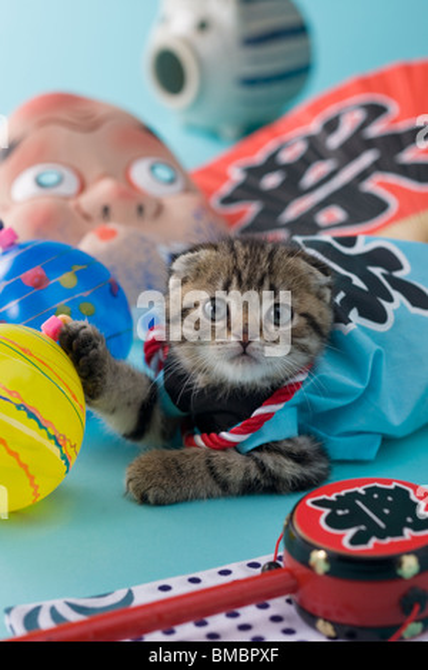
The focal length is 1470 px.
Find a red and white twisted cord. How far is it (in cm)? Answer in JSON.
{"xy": [243, 428], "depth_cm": 68.3}
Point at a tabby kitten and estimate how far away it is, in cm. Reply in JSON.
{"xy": [217, 372], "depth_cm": 68.4}
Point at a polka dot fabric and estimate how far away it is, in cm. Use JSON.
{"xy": [200, 630], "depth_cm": 58.8}
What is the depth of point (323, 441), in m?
0.72
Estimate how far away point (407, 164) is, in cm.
97.7
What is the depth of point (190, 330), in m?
0.68
